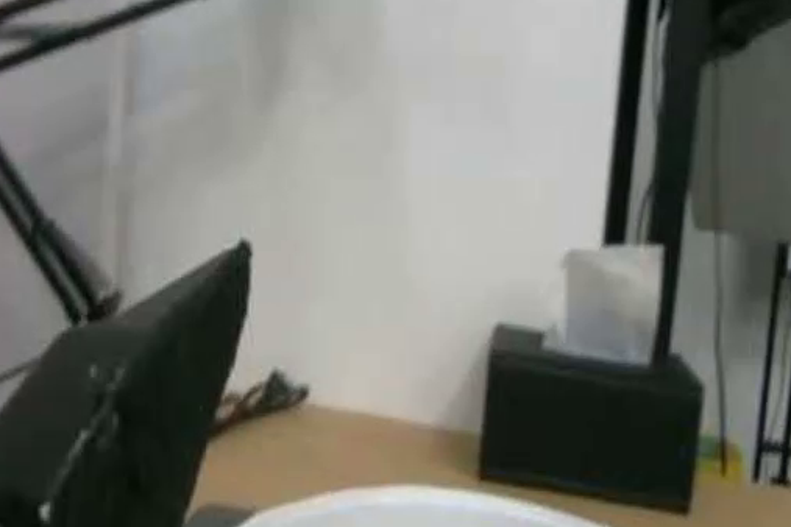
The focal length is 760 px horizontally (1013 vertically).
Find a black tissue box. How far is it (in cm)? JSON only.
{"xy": [576, 424], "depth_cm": 70.1}
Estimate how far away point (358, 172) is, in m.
0.828
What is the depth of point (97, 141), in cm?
81.2
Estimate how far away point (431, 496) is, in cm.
40.1
